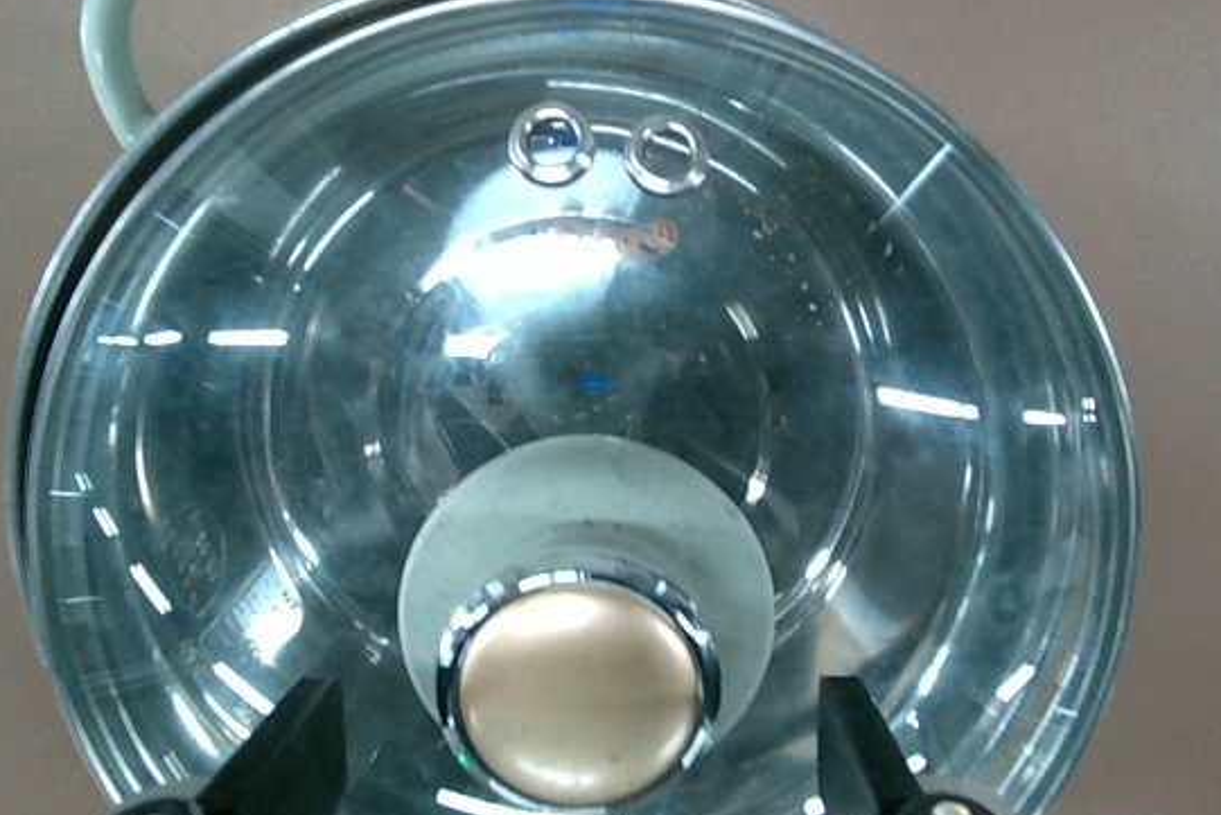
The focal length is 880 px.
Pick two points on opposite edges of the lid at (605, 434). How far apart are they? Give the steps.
True size: about 24.6 cm
Endpoints: (19, 434), (1129, 434)
Size in pixels = 1129 - 19 = 1110 px
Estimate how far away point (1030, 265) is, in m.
0.20
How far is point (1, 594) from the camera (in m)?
0.33
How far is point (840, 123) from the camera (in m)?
0.20
